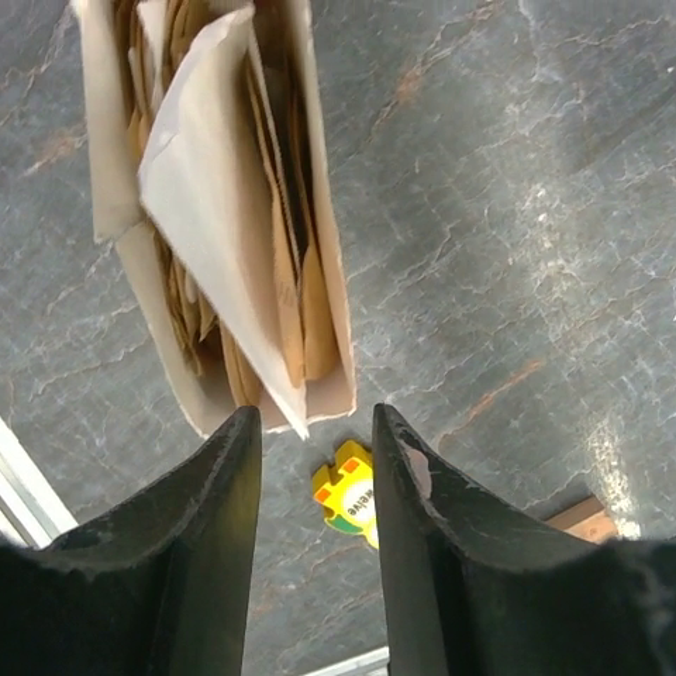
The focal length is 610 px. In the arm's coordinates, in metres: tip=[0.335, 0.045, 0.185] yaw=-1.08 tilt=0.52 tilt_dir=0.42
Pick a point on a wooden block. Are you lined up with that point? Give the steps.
Wooden block: pixel (583, 520)
Spot straight below the gripper: (309, 346)
Offset right in the picture ≈ 0.171 m
Offset up in the picture ≈ -0.168 m
Picture right, in the arm's axes = (cos(yaw), sin(yaw)) = (cos(-1.08), sin(-1.08)) = (0.471, -0.882)
Picture up, in the arm's axes = (-sin(yaw), cos(yaw)) = (0.882, 0.471)
Move = offset right × picture right + offset up × picture up = 0.171 × (0.471, -0.882) + (-0.168) × (0.882, 0.471) = (-0.068, -0.230) m
Target = tip + move = (0.335, 0.045) + (-0.068, -0.230) = (0.267, -0.185) m
Distance to move = √((-0.068)² + (-0.230)²) = 0.240 m
Lined up (within 0.02 m)? 0.240 ≥ 0.02, so no
